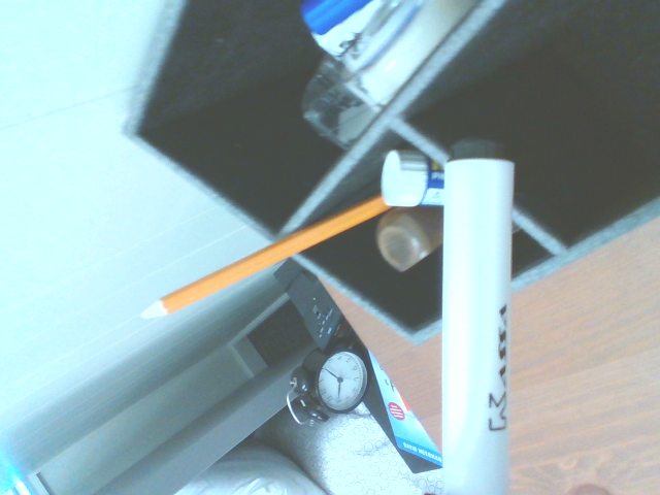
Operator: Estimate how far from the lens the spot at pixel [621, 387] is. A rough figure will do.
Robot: About 0.29 m.
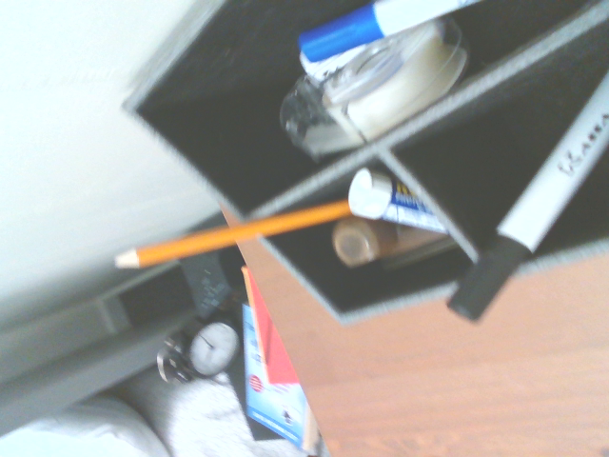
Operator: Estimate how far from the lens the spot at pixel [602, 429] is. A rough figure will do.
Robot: About 0.28 m.
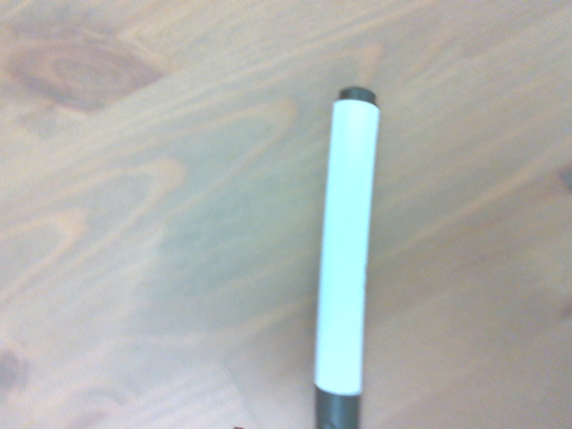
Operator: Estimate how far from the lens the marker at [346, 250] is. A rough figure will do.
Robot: About 0.18 m.
